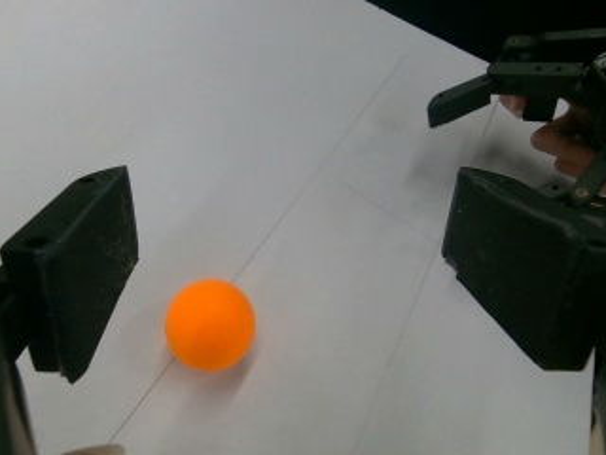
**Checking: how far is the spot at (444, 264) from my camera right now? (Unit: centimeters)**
Close to 26.8 centimetres.

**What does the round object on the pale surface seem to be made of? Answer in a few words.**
Smooth plastic, by the look of it

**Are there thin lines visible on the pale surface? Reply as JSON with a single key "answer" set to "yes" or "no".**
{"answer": "yes"}

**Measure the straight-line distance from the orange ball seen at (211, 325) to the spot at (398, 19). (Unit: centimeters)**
Looks like 39.1 centimetres.

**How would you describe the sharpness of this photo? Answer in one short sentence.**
The photo is slightly soft and grainy, but the main objects are still clear.

